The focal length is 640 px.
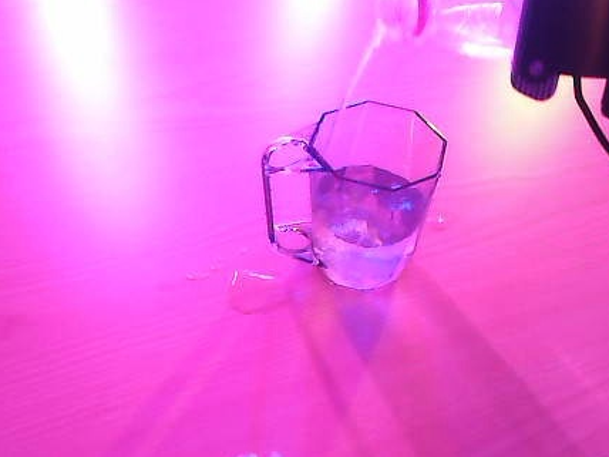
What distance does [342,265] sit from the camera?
411 mm

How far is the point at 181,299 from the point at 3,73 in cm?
30.2

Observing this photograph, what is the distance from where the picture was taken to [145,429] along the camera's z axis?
35.7cm

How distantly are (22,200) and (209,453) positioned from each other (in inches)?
9.48

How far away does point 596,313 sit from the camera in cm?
42.5

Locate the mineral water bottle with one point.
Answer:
(463, 3)

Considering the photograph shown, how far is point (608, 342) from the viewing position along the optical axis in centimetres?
41.0

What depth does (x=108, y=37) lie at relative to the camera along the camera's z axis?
0.62 m

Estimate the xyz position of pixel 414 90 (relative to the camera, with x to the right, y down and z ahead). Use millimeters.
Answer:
(102, -127, 592)

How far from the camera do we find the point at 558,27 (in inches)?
11.65

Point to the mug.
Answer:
(373, 198)

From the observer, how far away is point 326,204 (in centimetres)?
37.7

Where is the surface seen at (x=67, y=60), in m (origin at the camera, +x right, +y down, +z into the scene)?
(-0.214, -0.152, 0.593)

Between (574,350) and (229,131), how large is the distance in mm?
310

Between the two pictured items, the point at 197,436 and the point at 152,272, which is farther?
the point at 152,272

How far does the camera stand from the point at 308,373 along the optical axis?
0.39 metres

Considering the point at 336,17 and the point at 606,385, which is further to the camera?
the point at 336,17

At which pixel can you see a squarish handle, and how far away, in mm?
(282,198), 486 mm

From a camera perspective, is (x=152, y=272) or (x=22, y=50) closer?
(x=152, y=272)

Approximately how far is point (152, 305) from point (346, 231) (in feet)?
0.44
